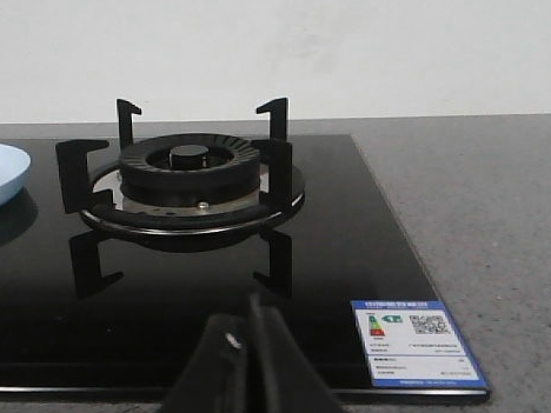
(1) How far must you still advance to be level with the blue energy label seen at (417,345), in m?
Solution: about 0.130 m
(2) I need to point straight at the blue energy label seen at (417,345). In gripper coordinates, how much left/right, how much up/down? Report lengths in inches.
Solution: 3.2 in to the right, then 3.4 in down
